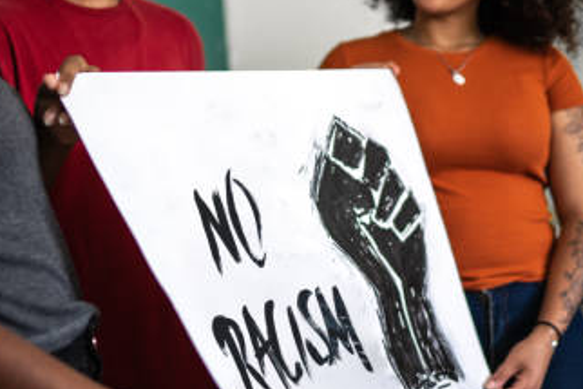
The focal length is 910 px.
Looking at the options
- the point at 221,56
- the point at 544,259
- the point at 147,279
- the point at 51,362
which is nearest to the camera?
the point at 51,362

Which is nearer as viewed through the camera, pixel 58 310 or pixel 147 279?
pixel 58 310

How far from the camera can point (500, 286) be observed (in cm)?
139

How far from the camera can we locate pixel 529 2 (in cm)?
151

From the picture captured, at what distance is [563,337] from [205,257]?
0.71m

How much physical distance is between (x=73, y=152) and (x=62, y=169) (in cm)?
8

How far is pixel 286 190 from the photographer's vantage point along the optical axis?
3.45ft

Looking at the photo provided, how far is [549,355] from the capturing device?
133 cm

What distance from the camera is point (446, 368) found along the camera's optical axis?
3.86 ft

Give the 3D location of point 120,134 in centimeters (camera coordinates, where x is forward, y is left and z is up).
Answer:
(93, 17, 6)

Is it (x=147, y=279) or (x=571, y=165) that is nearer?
(x=147, y=279)

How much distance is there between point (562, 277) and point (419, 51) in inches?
16.9

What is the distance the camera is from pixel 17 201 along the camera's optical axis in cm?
86

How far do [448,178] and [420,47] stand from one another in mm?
231

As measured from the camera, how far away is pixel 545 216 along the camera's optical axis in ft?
4.88

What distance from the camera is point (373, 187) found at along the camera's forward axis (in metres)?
1.17

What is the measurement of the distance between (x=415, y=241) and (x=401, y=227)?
30 millimetres

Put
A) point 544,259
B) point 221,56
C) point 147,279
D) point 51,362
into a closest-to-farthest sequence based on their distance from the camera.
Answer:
point 51,362
point 147,279
point 544,259
point 221,56

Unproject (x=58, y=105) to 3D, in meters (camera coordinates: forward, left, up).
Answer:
(1.00, 0.25, 0.10)

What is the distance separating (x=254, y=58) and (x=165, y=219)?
6.01ft

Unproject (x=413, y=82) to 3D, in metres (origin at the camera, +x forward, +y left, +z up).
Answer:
(1.46, -0.20, 0.18)

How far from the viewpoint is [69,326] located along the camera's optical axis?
89cm

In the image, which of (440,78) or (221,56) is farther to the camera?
(221,56)
